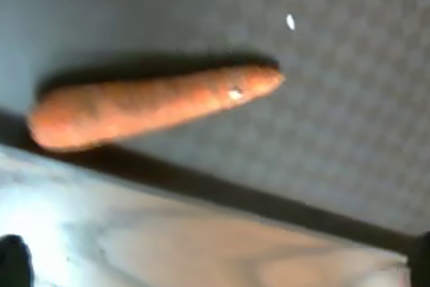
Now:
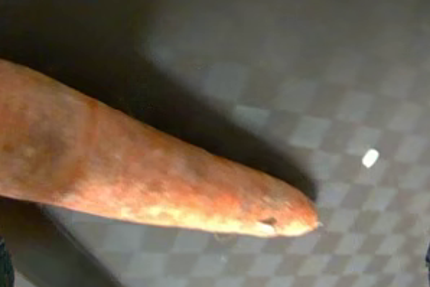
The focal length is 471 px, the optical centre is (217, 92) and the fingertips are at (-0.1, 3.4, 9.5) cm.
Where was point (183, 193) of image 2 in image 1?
[172, 101]
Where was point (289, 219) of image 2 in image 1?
[250, 84]
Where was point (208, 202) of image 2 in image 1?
[189, 99]
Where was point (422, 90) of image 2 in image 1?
out of view
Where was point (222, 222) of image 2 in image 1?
[207, 105]
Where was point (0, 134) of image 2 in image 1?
[70, 119]
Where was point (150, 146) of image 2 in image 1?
[140, 88]
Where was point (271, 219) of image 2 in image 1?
[236, 89]
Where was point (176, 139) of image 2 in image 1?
[154, 76]
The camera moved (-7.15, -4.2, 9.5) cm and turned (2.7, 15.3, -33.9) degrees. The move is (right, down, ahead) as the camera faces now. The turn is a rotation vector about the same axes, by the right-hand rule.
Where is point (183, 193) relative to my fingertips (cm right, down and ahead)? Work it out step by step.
In image 1: (172, 101)
Lens distortion: small
Corrected for the turn = (172, 101) rotated by (-2.7, -15.3, 33.9) degrees = (42, 57)
Disparity in x = 42 - 183 = -141 px
Pixels from centre = 42 - 217 = -175 px
Depth = (focal length * move right - pixels from centre * move ahead) / disparity = (471 * (-7.15) - (-175) * 9.5) / (-141) = (-3367.65 - (-1662.5)) / (-141) = -1705.15 / (-141) = 12.1 cm
Right of the camera = (x - centre x) * depth / focal length = (183 - 217) * 12.1 / 471 = -0.9 cm
Down from the camera = (y - centre y) * depth / focal length = (193 - 92) * 12.1 / 471 = 2.6 cm
Offset = (right, down, depth) - fingertips = (-0.9, 2.6, 12.1) - (-0.1, 3.4, 9.5) = (-0.8, -0.8, 2.6) cm
Between the fingers? no
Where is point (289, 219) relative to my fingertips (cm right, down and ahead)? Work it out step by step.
In image 1: (250, 84)
Lens distortion: small
Corrected for the turn = (250, 84) rotated by (-2.7, -15.3, 33.9) degrees = (123, 88)
Disparity in x = 123 - 289 = -166 px
Pixels from centre = 123 - 217 = -94 px
Depth = (focal length * move right - pixels from centre * move ahead) / disparity = (471 * (-7.15) - (-94) * 9.5) / (-166) = (-3367.65 - (-893)) / (-166) = -2474.65 / (-166) = 14.9 cm
Right of the camera = (x - centre x) * depth / focal length = (289 - 217) * 14.9 / 471 = 2.3 cm
Down from the camera = (y - centre y) * depth / focal length = (219 - 92) * 14.9 / 471 = 4.0 cm
Offset = (right, down, depth) - fingertips = (2.3, 4.0, 14.9) - (-0.1, 3.4, 9.5) = (2.4, 0.6, 5.4) cm
Between the fingers? no
